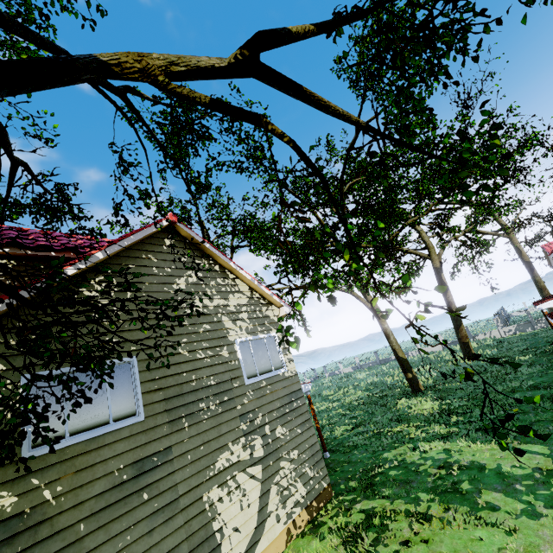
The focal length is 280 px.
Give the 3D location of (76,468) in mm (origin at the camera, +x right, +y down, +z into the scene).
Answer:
(-3612, 3471, 4992)

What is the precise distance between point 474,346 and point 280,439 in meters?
30.6

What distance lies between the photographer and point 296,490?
807 centimetres

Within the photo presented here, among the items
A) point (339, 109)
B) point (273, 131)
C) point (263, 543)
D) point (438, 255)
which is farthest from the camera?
point (438, 255)

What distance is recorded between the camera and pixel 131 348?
6.49 meters

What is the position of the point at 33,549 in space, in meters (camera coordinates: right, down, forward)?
(-3.77, 4.23, 4.28)

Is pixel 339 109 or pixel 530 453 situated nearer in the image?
pixel 339 109

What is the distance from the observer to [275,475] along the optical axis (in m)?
7.77

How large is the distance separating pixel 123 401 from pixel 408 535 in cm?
705

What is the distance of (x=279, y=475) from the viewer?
310 inches

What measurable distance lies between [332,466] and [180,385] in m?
8.14

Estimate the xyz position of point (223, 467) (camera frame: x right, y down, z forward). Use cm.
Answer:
(-132, 472, 685)

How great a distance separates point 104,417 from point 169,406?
4.47ft

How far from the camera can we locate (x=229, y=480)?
6.82 metres

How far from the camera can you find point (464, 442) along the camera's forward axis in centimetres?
971

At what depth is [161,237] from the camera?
838cm

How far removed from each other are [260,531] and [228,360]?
165 inches

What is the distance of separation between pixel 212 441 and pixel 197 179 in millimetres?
6736

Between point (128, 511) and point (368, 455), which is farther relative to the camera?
point (368, 455)

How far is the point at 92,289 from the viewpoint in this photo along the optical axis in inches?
252

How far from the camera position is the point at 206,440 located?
6.82 meters

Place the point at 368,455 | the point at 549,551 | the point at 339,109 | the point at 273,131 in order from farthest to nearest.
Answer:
the point at 368,455
the point at 549,551
the point at 339,109
the point at 273,131
